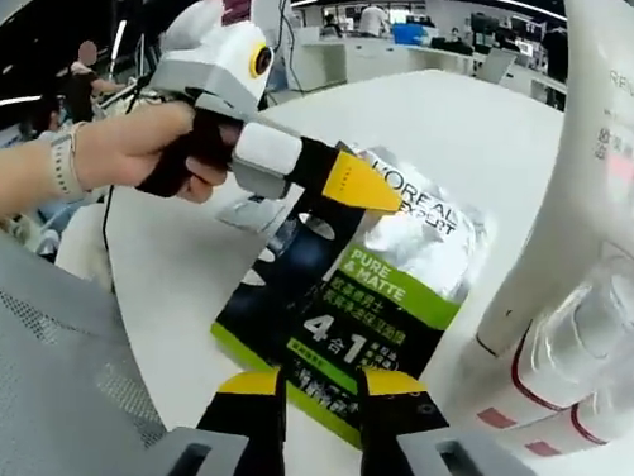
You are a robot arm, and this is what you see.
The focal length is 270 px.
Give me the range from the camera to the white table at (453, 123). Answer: about 38.9 centimeters
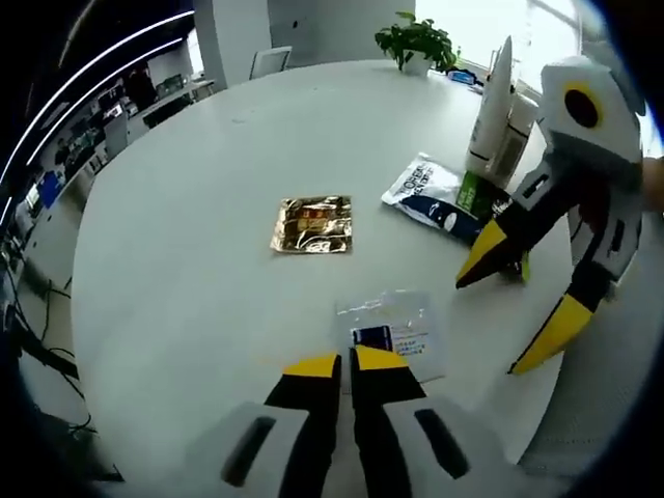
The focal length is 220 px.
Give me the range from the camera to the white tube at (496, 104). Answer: about 13.8 centimeters
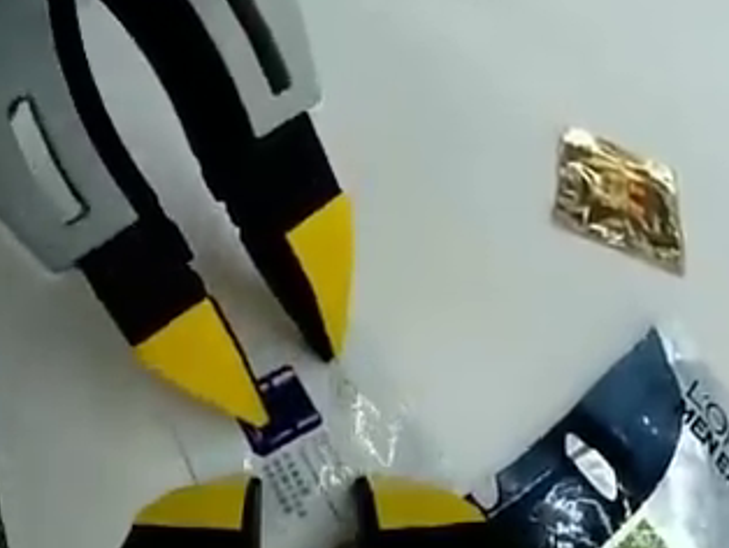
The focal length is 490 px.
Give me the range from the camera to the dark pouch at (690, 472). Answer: about 12.4 centimeters
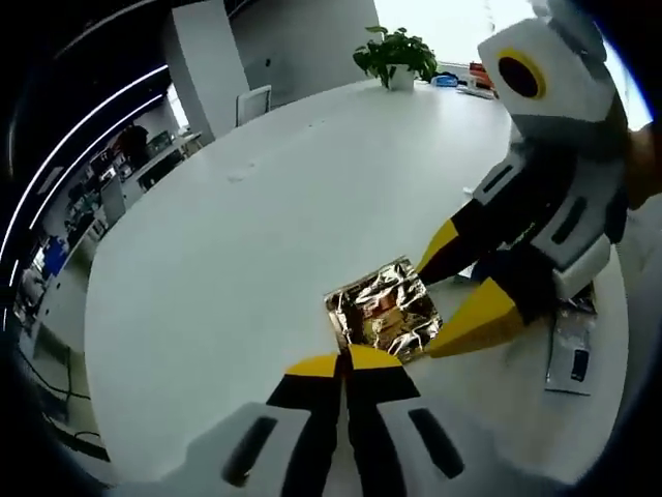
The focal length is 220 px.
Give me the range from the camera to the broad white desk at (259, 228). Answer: about 22.3 centimeters
